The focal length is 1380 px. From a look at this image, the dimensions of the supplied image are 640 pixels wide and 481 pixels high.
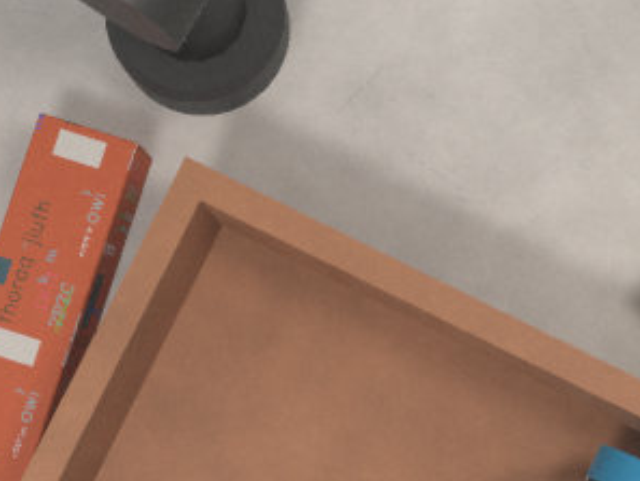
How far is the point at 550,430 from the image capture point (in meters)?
0.605

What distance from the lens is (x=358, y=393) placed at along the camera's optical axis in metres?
0.611

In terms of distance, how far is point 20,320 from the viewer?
58.9 centimetres

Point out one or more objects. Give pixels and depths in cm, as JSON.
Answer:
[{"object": "box", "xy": [26, 331], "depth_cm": 58.8}]

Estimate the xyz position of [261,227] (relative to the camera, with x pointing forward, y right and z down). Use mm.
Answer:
(551, -23, -5)

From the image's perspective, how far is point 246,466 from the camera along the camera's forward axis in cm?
61.0

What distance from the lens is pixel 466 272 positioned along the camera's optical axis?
2.030 ft

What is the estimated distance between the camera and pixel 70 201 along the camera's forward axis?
594 mm

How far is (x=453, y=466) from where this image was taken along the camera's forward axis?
23.81 inches

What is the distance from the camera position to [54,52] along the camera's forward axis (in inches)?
25.30

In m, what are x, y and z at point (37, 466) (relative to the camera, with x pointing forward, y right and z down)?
(0.543, -0.112, 0.089)
